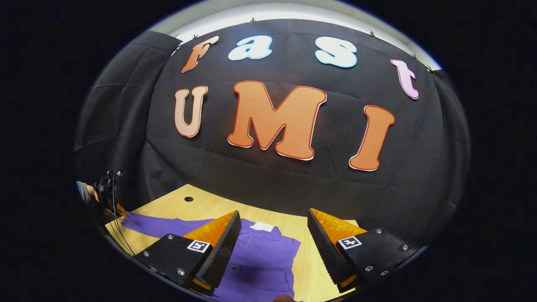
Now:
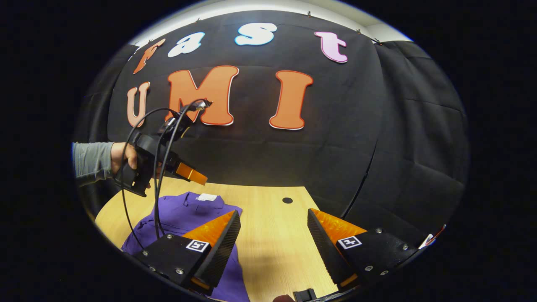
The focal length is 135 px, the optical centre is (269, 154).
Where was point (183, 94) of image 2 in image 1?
[255, 112]
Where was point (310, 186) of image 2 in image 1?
[362, 222]
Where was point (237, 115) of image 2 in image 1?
[318, 151]
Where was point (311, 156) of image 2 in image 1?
[374, 196]
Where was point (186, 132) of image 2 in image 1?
[254, 158]
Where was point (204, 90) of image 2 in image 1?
[283, 114]
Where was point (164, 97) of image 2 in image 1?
[228, 111]
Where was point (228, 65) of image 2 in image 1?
[314, 87]
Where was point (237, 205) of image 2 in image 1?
[294, 238]
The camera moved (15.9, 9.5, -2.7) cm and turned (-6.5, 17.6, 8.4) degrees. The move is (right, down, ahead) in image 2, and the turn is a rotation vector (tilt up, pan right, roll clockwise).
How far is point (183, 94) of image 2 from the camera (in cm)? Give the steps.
Match in image 1: (255, 112)
Lens distortion: too large to triangulate
Estimated depth: about 44.5 cm
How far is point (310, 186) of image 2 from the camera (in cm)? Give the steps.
Match in image 1: (362, 222)
Lens distortion: too large to triangulate
Estimated depth: about 78.3 cm
